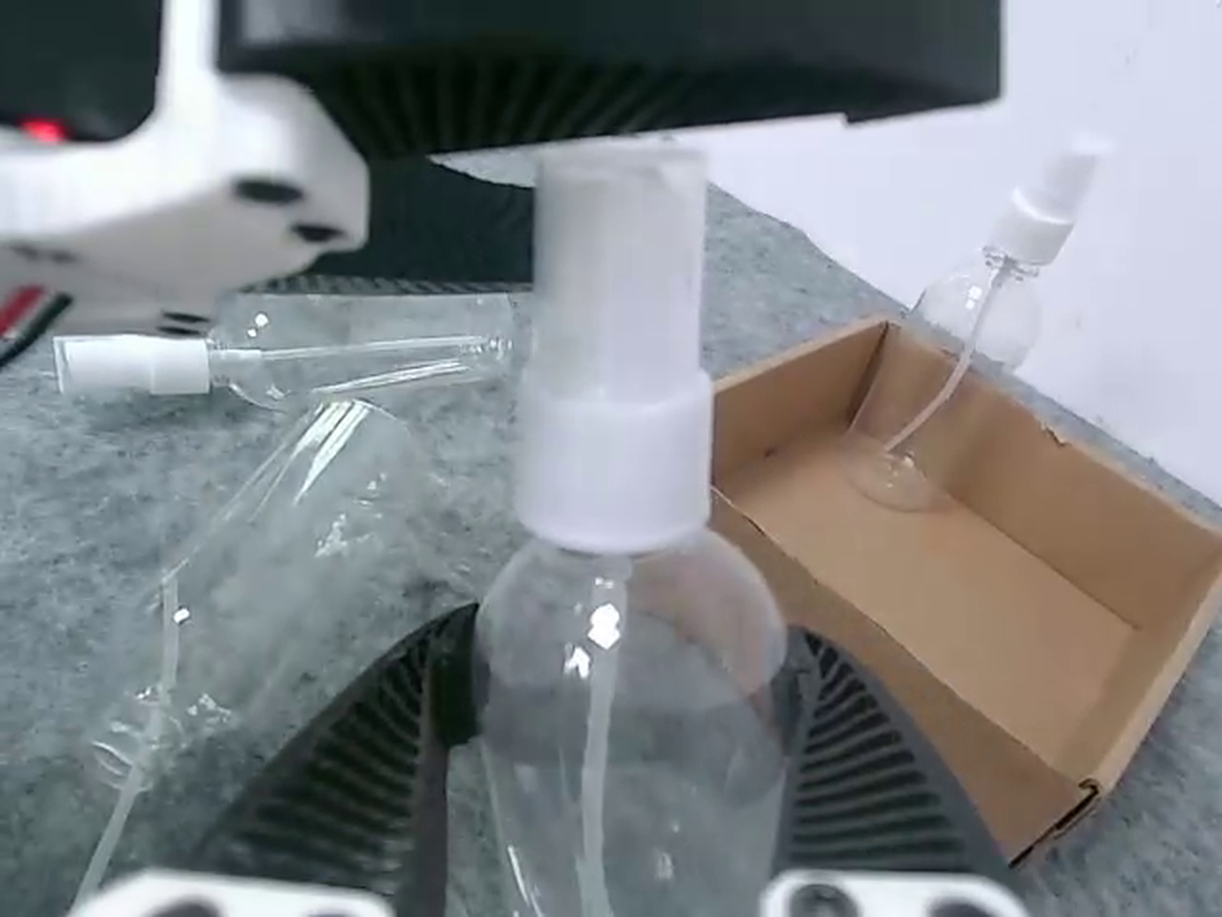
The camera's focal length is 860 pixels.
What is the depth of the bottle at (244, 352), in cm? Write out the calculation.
True size ≈ 16.1 cm
Edge pixels: (56, 354), (510, 350)
Size in pixels = √((510 - 56)² + (354 - 350)²) = 454 px
Distance from the camera = focal length × true size / size in pixels = 860 × 16.1 / 454 = 30.5 cm
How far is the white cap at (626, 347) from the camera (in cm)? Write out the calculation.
True size ≈ 2.0 cm
Edge pixels: (536, 344), (700, 350)
Size in pixels = √((700 - 536)² + (350 - 344)²) = 164 px
Distance from the camera = focal length × true size / size in pixels = 860 × 2.0 / 164 = 10.5 cm
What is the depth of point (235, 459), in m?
0.28
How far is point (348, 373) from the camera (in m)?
0.33
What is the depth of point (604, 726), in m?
0.11
